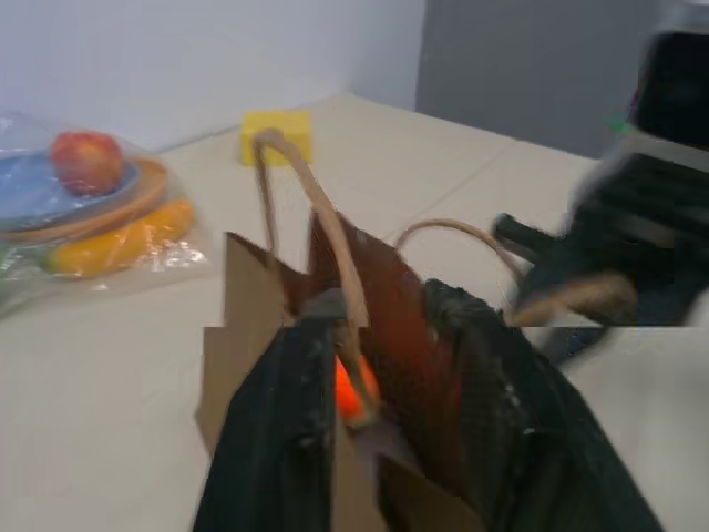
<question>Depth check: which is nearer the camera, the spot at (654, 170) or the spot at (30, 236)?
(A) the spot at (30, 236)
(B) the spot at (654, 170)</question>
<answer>(B)</answer>
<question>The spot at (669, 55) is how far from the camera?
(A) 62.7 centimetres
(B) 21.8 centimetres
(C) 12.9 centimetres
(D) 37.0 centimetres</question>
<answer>(C)</answer>
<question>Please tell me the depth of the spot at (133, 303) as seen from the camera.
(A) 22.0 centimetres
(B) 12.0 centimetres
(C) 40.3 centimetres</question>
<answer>(C)</answer>
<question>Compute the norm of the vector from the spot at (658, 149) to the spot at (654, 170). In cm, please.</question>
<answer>0.7 centimetres</answer>
